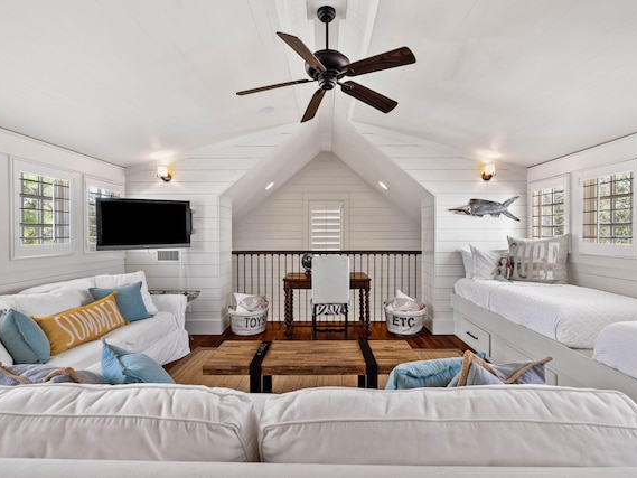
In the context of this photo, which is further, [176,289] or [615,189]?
[176,289]

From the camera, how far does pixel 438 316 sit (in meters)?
4.51

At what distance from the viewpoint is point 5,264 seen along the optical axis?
9.61ft

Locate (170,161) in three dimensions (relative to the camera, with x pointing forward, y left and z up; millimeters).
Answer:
(4562, 1994, 1047)

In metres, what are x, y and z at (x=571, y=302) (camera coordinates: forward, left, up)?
(2.55, -1.99, -0.50)

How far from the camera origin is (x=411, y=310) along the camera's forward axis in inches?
177

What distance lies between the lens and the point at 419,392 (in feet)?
3.01

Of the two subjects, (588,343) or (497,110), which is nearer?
(588,343)

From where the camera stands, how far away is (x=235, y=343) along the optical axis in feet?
9.04

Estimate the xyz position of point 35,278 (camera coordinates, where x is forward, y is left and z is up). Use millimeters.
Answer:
(3247, 2691, -373)

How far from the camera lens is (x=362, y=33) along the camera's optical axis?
2686 millimetres

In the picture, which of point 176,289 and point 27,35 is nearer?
point 27,35

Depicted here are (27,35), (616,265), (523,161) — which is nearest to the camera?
(27,35)

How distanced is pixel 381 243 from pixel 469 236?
8.02 ft

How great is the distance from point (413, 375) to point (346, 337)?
3.21 metres

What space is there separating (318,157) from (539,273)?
14.6 ft

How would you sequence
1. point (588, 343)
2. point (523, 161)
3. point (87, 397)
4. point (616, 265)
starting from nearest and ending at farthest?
point (87, 397)
point (588, 343)
point (616, 265)
point (523, 161)

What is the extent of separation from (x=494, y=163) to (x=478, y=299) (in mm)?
1900

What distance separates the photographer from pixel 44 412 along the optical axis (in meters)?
0.85

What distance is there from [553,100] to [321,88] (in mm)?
1967

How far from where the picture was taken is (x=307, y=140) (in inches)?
211

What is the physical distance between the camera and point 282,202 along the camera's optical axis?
22.1 ft

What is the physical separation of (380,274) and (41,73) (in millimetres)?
5685
